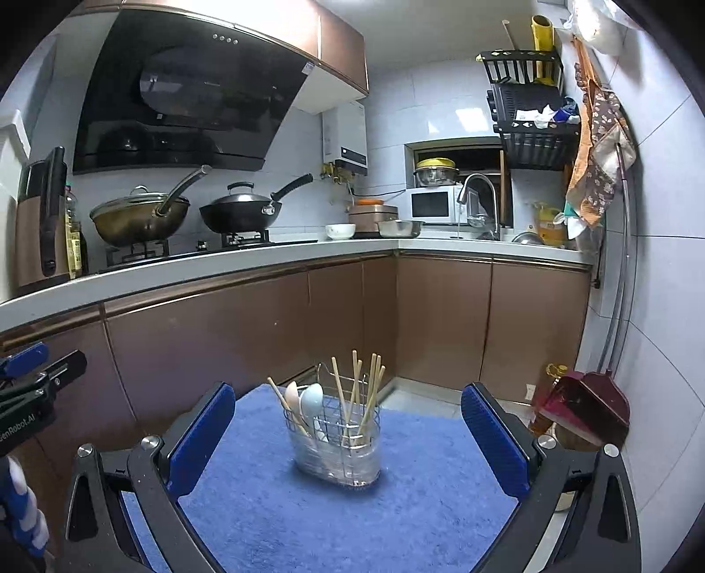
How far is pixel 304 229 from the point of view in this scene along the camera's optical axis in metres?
1.522

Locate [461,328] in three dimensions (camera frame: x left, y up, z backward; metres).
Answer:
(-0.513, -0.094, -1.146)

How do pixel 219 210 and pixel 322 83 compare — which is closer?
pixel 219 210

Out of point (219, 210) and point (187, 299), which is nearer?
point (187, 299)

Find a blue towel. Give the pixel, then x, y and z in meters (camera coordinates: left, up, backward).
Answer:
[353,520], at (-0.008, -0.295, -0.292)

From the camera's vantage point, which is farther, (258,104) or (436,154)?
(436,154)

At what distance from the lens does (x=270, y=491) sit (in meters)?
0.342

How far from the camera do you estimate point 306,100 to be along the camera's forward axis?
47.39 inches

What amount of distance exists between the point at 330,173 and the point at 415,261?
0.833 meters

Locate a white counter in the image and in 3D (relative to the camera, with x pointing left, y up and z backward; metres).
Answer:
[220, 265], at (0.277, 0.093, -0.548)

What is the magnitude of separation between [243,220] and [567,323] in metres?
1.312

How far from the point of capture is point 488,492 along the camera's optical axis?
0.996ft

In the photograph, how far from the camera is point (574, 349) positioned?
2.760 feet

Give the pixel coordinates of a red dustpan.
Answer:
[582, 406]

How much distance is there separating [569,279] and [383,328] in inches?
33.70

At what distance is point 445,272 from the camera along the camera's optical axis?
1.138 metres

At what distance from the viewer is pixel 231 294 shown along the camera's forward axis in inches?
23.13

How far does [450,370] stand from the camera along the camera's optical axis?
1.225m

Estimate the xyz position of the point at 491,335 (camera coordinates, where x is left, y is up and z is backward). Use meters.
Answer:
(-0.627, -0.120, -1.067)

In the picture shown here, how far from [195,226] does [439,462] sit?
1.172 metres
